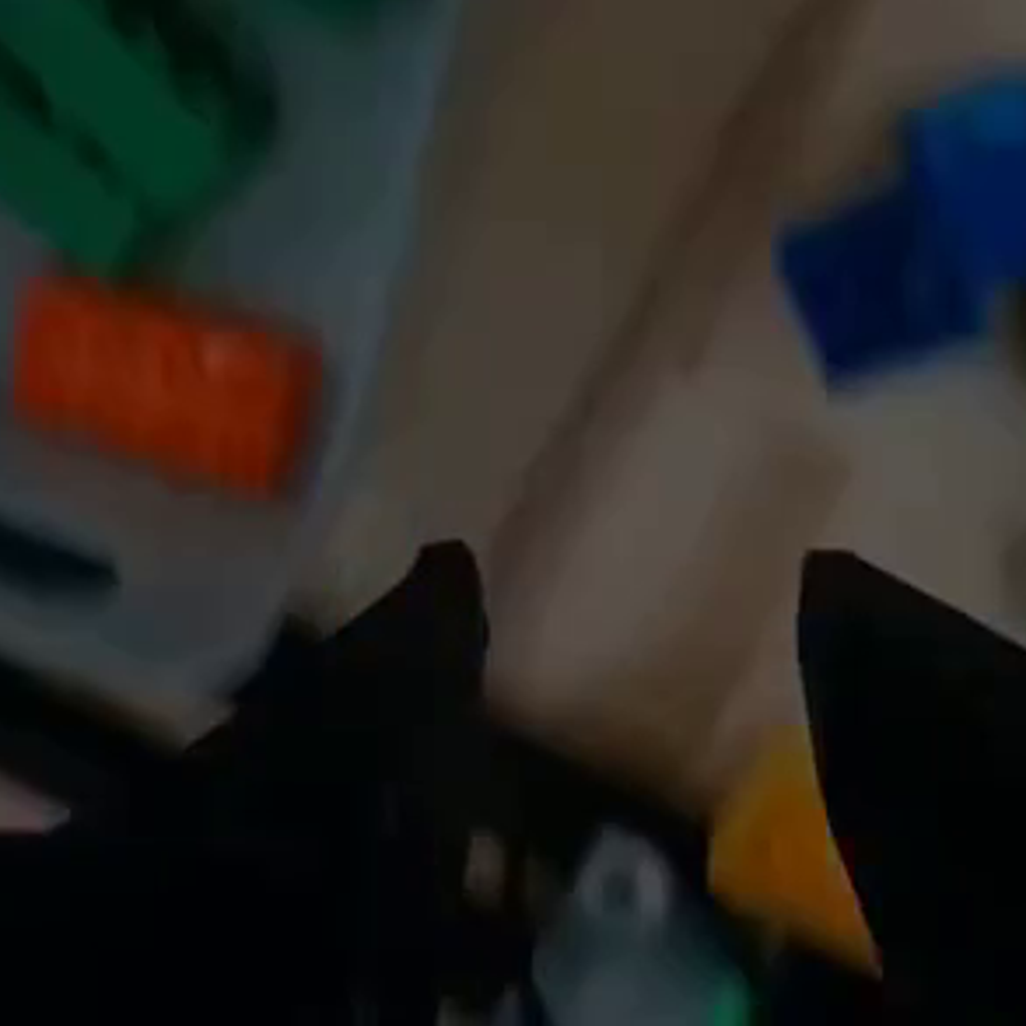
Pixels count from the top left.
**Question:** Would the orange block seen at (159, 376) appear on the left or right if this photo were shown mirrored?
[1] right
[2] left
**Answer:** 1

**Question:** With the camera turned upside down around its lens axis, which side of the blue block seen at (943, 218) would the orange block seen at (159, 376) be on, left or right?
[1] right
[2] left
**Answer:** 1

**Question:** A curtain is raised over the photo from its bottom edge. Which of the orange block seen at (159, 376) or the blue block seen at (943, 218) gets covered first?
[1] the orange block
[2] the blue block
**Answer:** 1

